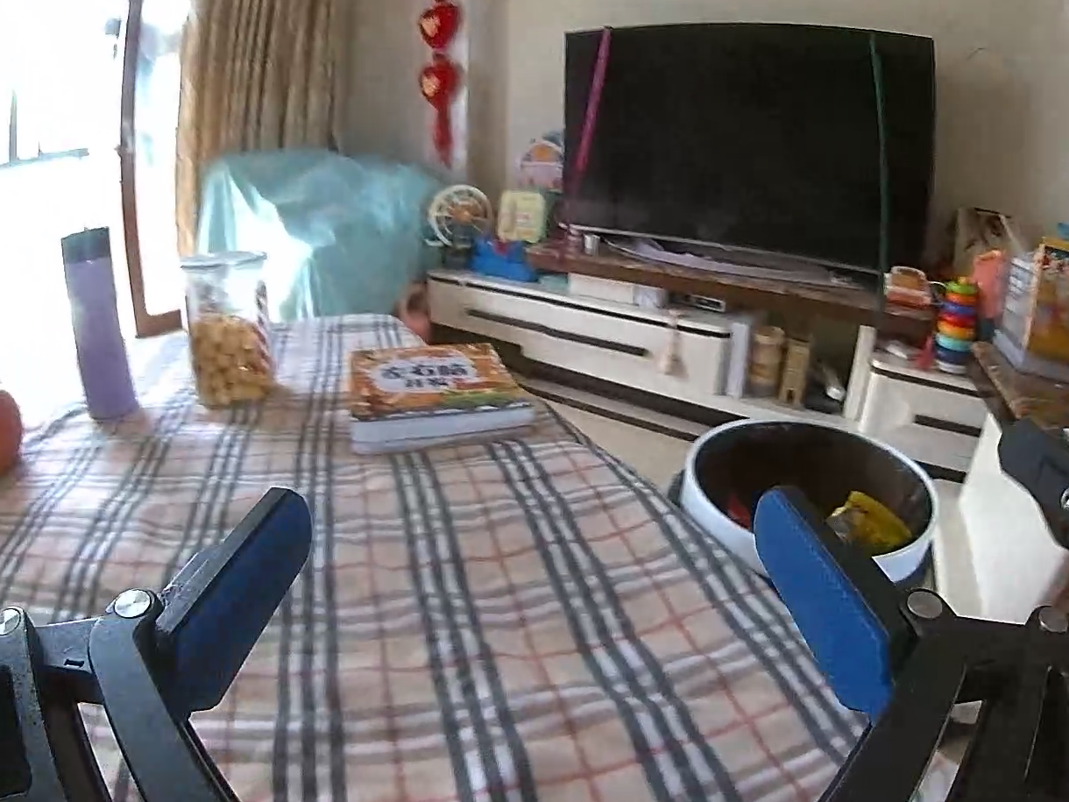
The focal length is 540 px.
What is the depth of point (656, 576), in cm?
28.7
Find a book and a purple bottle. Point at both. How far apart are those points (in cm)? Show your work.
Book: pixel (414, 394), depth ≈ 48.2 cm
Purple bottle: pixel (108, 386), depth ≈ 43.5 cm
Gap across the image ≈ 33.2 cm
Depth gap = 48.2 - 43.5 = 4.7 cm
Straight-line distance = √(gap across the image² + depth gap²) = √(33.2² + 4.7²) = 33.5 cm
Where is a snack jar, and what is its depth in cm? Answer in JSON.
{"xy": [225, 292], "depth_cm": 47.2}
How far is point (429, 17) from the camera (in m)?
2.04
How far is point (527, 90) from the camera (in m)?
2.04
